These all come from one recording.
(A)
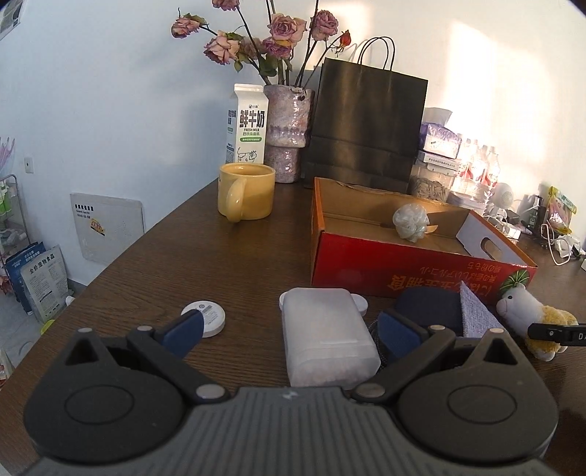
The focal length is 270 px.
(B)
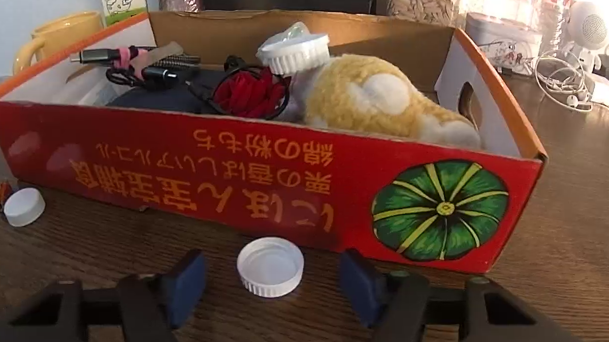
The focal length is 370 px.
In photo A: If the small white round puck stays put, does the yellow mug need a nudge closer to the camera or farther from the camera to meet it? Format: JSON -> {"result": "closer"}
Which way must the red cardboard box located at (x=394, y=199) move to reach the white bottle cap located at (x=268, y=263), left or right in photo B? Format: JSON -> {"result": "left"}
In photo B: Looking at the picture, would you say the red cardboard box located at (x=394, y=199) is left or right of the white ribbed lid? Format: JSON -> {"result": "right"}
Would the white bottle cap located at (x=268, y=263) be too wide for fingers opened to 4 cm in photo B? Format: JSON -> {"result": false}
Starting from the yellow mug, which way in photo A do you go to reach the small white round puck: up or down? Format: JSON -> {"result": "down"}
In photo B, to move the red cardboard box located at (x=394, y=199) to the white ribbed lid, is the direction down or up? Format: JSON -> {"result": "up"}
